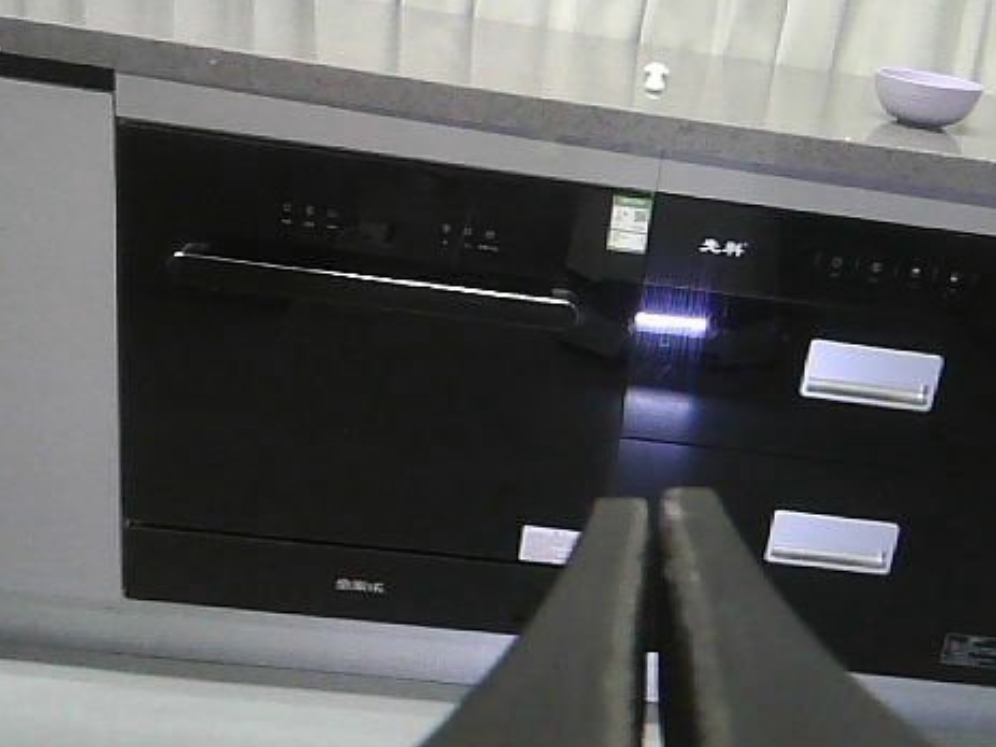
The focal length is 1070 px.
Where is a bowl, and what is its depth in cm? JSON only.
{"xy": [917, 95], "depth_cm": 131.2}
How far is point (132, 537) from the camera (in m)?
1.32
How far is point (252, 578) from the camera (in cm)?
134.9
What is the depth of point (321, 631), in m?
1.40
